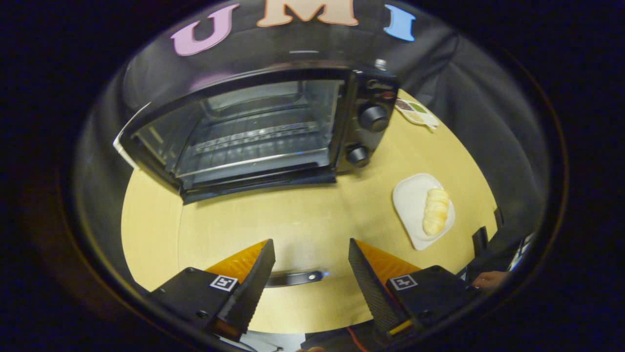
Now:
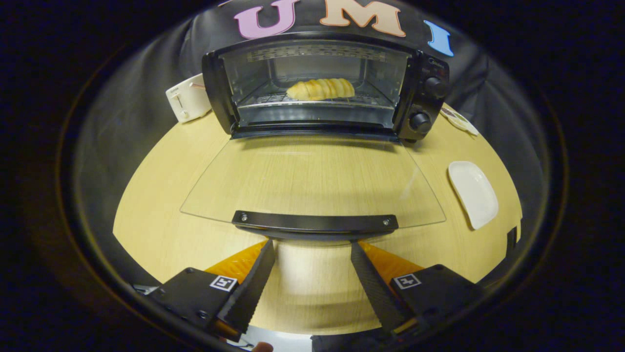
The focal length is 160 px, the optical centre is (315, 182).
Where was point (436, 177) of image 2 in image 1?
[379, 204]
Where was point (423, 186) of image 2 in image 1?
[363, 220]
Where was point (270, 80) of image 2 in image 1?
[202, 114]
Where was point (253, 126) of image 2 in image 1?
[196, 188]
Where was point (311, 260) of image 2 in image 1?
[278, 296]
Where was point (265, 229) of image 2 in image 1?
hidden
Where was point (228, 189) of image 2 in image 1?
[201, 249]
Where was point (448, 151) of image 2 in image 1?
[399, 162]
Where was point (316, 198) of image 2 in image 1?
hidden
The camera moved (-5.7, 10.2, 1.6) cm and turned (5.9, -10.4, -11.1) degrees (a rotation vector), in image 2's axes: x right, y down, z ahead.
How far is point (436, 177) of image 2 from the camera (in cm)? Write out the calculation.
Match in image 1: (379, 204)
Lens distortion: too large to triangulate
Depth ~ 20.7 cm
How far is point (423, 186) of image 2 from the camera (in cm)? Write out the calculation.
Match in image 1: (363, 220)
Lens distortion: too large to triangulate
Depth ~ 19.7 cm
